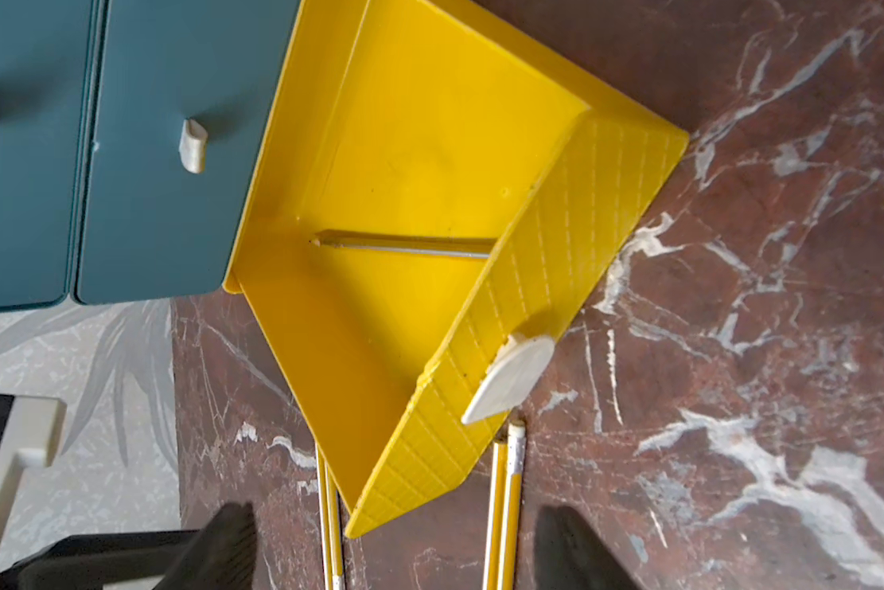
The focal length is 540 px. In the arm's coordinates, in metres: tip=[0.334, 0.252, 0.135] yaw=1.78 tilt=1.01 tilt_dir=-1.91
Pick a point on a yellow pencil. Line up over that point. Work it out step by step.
Yellow pencil: pixel (519, 429)
Going straight down, the gripper lands at: (722, 390)
Error right in the picture ≈ -0.077 m
Error up in the picture ≈ -0.035 m
Picture right, in the arm's axes = (cos(yaw), sin(yaw)) = (cos(1.78), sin(1.78)) = (-0.208, 0.978)
Picture up, in the arm's axes = (-sin(yaw), cos(yaw)) = (-0.978, -0.208)
Move = error right × picture right + error up × picture up = -0.077 × (-0.208, 0.978) + (-0.035) × (-0.978, -0.208) = (0.050, -0.068) m
New position = tip + move = (0.334, 0.252) + (0.050, -0.068) = (0.384, 0.184) m
Length of the move = √(0.050² + (-0.068)²) = 0.084 m
Lined up before the move (within 0.02 m)? 0.084 ≥ 0.02, so no
